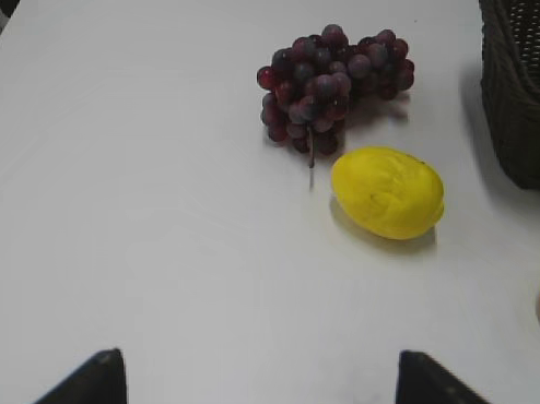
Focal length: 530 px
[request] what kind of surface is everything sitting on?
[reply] it's all on a plain, smooth white surface.
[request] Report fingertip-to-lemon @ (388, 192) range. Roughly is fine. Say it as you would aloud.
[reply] twenty-eight centimetres
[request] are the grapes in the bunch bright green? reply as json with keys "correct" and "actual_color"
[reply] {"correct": false, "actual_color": "dark red-purple"}
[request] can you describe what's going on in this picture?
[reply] a bunch of dark red grapes and a yellow lemon sit near each other on a pale surface. part of a dark woven basket shows at the right edge, along with a bit of something pale below it. two dark gripper fingers poke in from the bottom.
